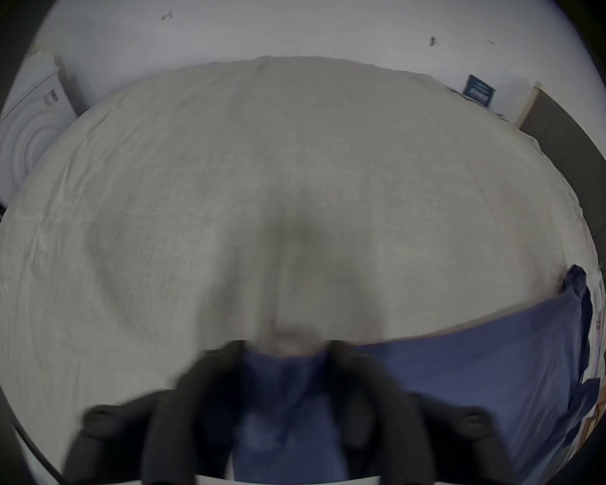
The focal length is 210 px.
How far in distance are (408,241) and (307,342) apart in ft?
0.321

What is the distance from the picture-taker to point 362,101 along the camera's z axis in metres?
0.257

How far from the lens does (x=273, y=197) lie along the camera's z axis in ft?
0.477

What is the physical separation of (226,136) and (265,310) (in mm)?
174

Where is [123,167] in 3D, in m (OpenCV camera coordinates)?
(-0.204, -0.091, 0.165)

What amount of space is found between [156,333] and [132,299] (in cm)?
3.2

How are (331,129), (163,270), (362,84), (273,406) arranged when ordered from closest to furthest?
(273,406), (163,270), (331,129), (362,84)

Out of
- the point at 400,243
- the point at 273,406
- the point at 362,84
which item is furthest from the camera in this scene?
the point at 362,84

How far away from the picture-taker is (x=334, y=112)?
22.3 centimetres

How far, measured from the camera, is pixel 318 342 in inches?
4.01

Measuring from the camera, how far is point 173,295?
0.107 m

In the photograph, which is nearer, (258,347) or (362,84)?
(258,347)

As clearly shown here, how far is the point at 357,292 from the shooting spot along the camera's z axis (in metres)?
0.117

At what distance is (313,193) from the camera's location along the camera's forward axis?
0.491 feet

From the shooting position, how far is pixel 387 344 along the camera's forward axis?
10.4 centimetres

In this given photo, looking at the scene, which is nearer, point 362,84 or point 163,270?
point 163,270

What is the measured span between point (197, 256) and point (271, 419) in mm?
108

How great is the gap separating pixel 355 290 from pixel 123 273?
16.1 cm

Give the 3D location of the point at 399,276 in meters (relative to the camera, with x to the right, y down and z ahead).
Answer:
(0.063, 0.021, 0.124)

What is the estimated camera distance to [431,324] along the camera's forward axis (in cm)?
11.0

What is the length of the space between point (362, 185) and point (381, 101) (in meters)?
0.228

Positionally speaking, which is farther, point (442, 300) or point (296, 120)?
point (296, 120)

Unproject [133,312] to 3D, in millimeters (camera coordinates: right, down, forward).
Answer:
(-110, 44, 98)
